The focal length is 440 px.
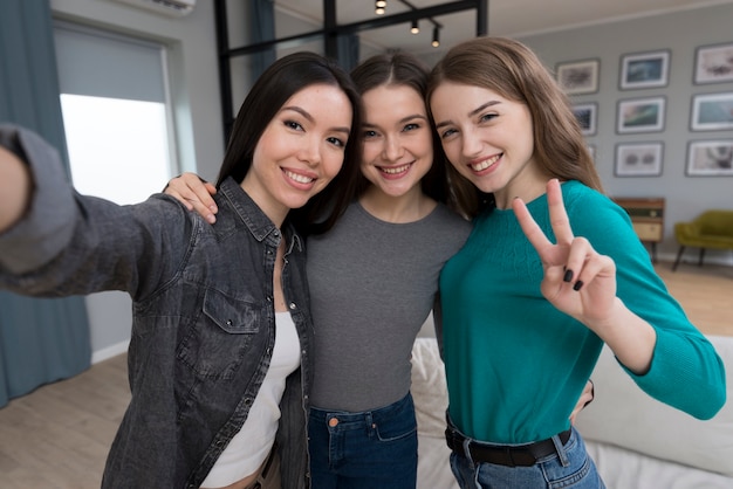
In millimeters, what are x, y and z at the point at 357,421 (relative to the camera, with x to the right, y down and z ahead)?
(-22, 444, 1106)

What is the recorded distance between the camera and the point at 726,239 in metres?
5.22

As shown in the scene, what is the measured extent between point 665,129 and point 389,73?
6362 millimetres

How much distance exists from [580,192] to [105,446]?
2.62 metres

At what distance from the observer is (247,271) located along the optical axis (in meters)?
0.87

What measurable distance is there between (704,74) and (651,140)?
3.12ft

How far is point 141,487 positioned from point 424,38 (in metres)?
6.70

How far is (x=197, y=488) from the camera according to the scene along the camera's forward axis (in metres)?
0.88

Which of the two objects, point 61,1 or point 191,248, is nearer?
point 191,248

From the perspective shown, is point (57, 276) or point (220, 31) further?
point (220, 31)

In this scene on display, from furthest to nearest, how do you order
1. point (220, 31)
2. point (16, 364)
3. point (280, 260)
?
1. point (220, 31)
2. point (16, 364)
3. point (280, 260)

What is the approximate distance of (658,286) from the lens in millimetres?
705

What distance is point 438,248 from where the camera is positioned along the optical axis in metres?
1.14

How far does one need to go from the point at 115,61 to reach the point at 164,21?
51 cm

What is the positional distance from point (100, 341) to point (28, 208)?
3.55m

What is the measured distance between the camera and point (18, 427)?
2.53m

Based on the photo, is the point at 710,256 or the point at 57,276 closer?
the point at 57,276

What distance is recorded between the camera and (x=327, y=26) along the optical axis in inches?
144

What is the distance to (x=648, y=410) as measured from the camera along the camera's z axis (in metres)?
1.61

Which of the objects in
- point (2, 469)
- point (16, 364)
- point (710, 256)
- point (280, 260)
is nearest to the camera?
point (280, 260)

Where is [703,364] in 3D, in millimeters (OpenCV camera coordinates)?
(511, 182, 670)

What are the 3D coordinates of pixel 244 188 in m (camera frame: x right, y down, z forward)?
(-0.27, -0.12, 0.99)

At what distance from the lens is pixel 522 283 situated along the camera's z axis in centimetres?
85
